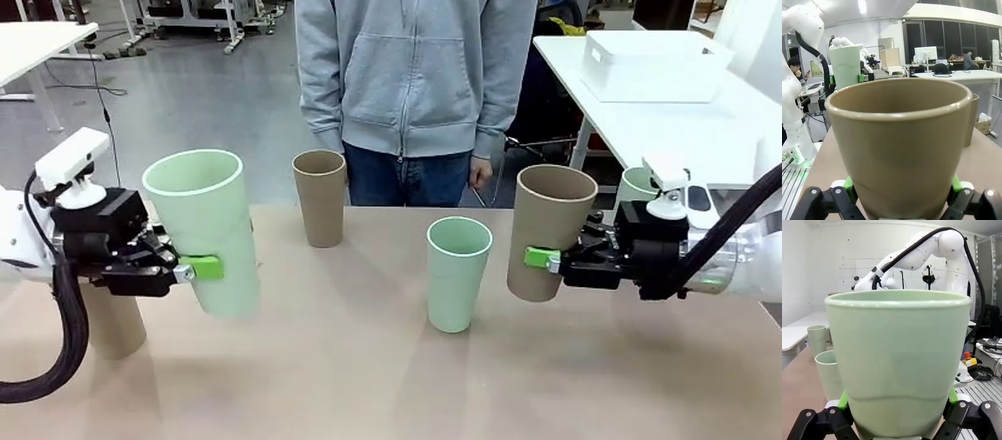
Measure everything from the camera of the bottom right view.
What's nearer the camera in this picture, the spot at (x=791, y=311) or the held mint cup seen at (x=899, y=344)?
Pretty sure it's the held mint cup seen at (x=899, y=344).
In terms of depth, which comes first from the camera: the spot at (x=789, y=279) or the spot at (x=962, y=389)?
I'd say the spot at (x=962, y=389).
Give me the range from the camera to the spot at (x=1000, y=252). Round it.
Roughly 2.7m from the viewpoint.
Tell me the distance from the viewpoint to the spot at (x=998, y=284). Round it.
Its depth is about 2.9m.
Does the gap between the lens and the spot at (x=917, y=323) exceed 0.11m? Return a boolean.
False
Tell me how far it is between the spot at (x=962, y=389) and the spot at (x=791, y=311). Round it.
Around 2.5m.
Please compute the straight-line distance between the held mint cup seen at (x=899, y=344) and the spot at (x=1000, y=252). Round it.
Estimated: 3.9m.
